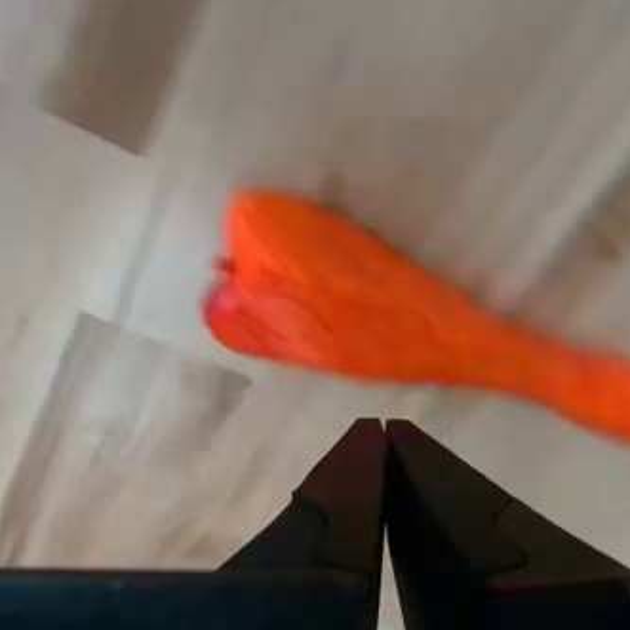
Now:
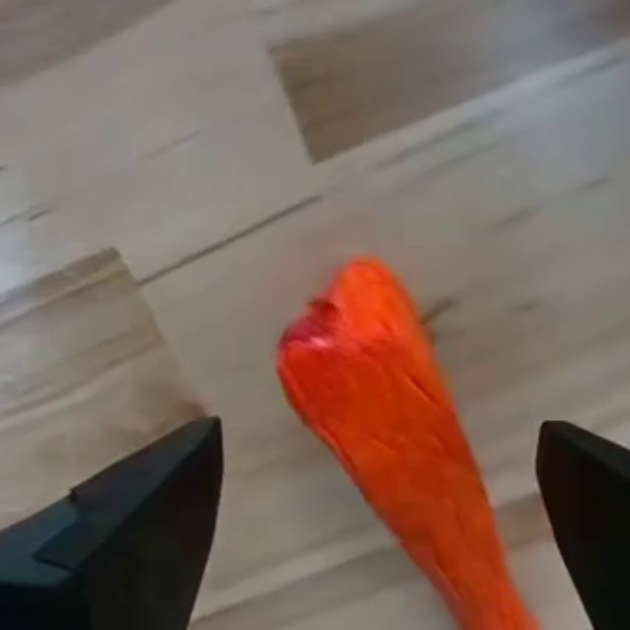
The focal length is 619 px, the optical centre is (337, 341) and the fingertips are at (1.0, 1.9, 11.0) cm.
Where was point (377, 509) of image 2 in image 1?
[384, 379]
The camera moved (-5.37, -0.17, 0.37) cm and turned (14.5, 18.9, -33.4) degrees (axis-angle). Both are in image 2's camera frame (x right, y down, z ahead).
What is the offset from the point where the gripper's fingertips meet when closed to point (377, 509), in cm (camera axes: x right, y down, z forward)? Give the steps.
In image 1: (384, 379)
Lens distortion: small
With the camera's turn undone = (384, 379) rotated by (-14.5, -18.9, 33.4) degrees = (104, 499)
Shift in x = 104 - 377 = -273 px
Pixels from centre = 104 - 337 = -233 px
Depth = (focal length * move right - pixels from centre * move ahead) / shift = (619 * (-5.37) - (-233) * 0.37) / (-273) = (-3324.03 - (-86.21)) / (-273) = -3237.82 / (-273) = 11.9 cm
Right of the camera = (x - centre x) * depth / focal length = (377 - 337) * 11.9 / 619 = 0.8 cm
Down from the camera = (y - centre y) * depth / focal length = (509 - 341) * 11.9 / 619 = 3.2 cm
Offset = (right, down, depth) - fingertips = (0.8, 3.2, 11.9) - (1.0, 1.9, 11.0) = (-0.2, 1.3, 0.9) cm
Between the fingers? maybe
